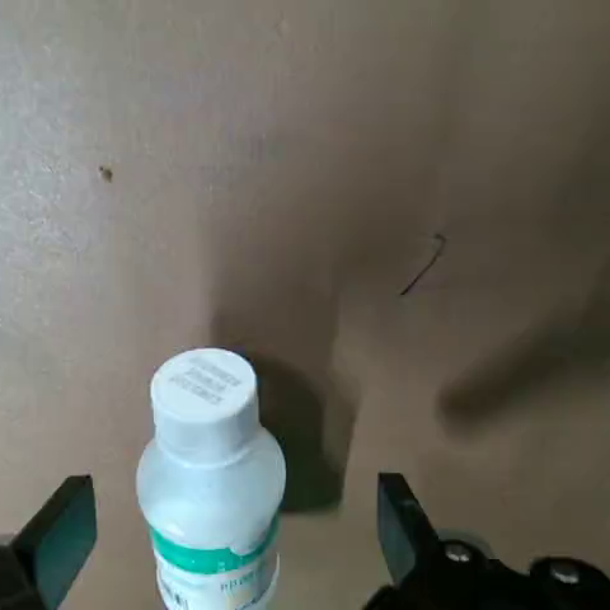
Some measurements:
From fingertips to the bottle, what's the distance? Roughly is fine.

Close to 2 centimeters.

